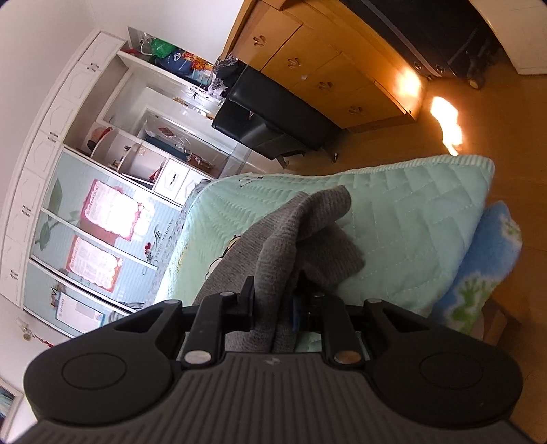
Input: Is the mint quilted bedspread located at (410, 222) nearer the camera than the spot at (126, 184), or is it the reverse?
Output: the mint quilted bedspread located at (410, 222)
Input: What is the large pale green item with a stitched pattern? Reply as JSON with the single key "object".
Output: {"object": "quilted bedspread"}
Input: How far does the spot located at (269, 116) sit from the grey knit garment located at (290, 239)?
Output: about 107.2 cm
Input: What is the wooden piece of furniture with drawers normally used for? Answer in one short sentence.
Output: It is normally used for storing clothes and other belongings.
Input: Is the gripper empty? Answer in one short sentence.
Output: No, it has grey fabric between its fingers.
